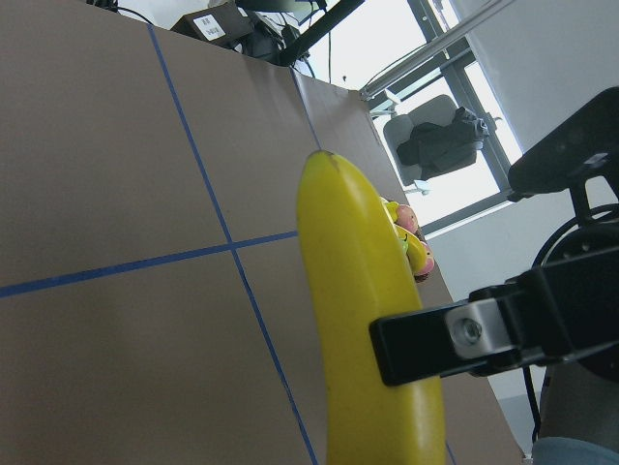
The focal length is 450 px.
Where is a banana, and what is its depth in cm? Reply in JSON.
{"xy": [381, 425], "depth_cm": 15.5}
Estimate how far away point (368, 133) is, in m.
1.328
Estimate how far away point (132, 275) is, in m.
0.541
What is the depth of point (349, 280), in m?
0.171
